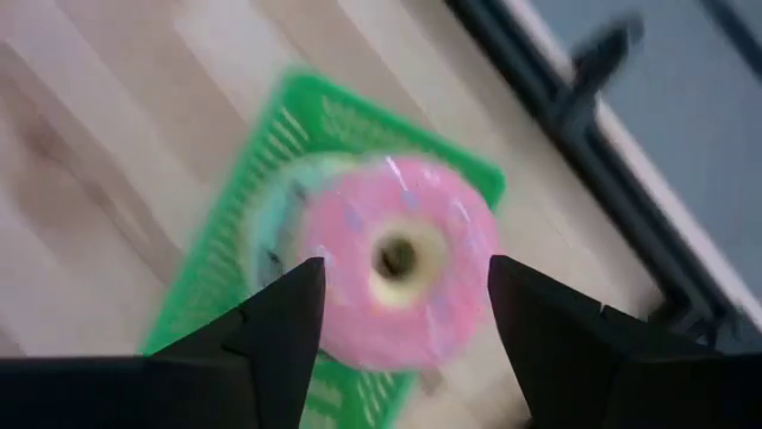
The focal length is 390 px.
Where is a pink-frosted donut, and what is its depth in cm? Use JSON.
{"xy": [399, 257], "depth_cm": 14.5}
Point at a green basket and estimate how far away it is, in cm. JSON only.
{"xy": [238, 227], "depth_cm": 17.1}
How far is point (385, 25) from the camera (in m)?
0.23
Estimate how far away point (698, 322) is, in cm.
21.9
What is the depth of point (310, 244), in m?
0.14
